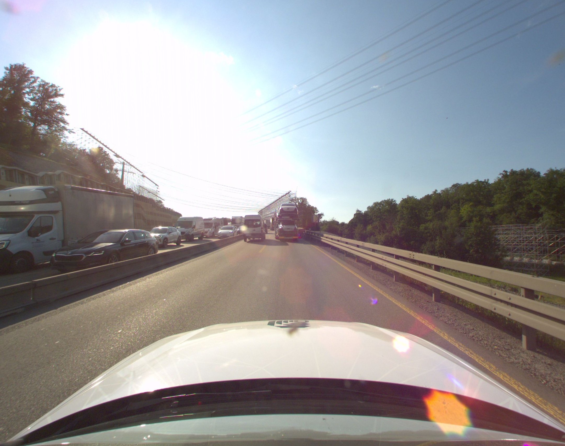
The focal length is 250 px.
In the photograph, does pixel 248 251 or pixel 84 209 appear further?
pixel 248 251

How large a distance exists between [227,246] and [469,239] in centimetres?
6953

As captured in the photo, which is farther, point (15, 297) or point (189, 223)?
point (189, 223)

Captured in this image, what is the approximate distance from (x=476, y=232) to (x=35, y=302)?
78.7 meters

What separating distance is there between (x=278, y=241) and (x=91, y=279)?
60.7 ft

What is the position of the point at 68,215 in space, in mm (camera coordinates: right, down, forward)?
(-8928, -332, 10693)

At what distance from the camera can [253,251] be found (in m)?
15.6

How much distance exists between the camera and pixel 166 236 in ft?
62.5

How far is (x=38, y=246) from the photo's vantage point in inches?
371

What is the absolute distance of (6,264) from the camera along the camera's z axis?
27.5ft

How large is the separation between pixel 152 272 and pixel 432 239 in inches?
3368

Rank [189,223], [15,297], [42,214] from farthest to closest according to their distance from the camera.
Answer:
[189,223]
[42,214]
[15,297]

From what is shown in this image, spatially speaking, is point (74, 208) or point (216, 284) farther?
point (74, 208)

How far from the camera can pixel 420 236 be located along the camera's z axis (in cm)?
7863

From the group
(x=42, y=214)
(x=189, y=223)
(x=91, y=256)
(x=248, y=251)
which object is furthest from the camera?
(x=189, y=223)

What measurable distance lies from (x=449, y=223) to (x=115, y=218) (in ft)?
258

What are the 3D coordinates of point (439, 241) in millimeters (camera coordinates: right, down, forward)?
(43189, 5128, 69328)

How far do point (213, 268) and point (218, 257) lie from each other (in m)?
3.14

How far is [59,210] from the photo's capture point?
1032 cm

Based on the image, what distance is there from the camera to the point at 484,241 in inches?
2457

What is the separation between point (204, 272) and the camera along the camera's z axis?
845cm

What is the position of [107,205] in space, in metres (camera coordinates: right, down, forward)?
(-8.98, -0.91, 13.09)

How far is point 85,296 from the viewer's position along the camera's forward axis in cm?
568
